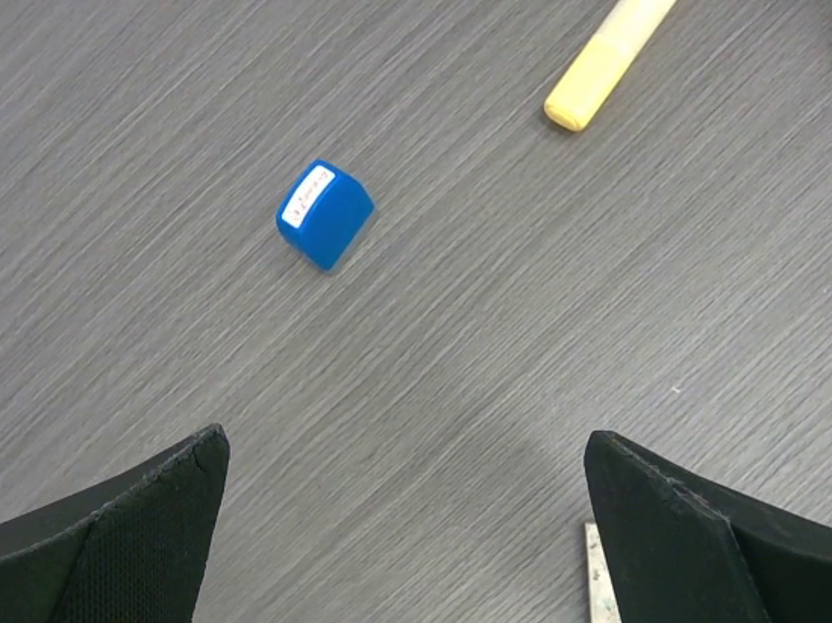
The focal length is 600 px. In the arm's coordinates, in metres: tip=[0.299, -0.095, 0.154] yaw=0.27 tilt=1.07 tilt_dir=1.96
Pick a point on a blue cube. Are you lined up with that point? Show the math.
Blue cube: at (322, 212)
Spot straight below the gripper: (474, 456)
Error right in the picture ≈ -0.062 m
Error up in the picture ≈ 0.107 m
Picture right, in the arm's axes = (cos(yaw), sin(yaw)) = (cos(0.27), sin(0.27)) = (0.964, 0.267)
Picture up, in the arm's axes = (-sin(yaw), cos(yaw)) = (-0.267, 0.964)
Move = error right × picture right + error up × picture up = -0.062 × (0.964, 0.267) + 0.107 × (-0.267, 0.964) = (-0.088, 0.087) m
Target = tip + move = (0.299, -0.095) + (-0.088, 0.087) = (0.211, -0.008) m
Distance to move = √((-0.088)² + 0.087²) = 0.124 m
Lined up (within 0.02 m)? 0.124 ≥ 0.02, so no
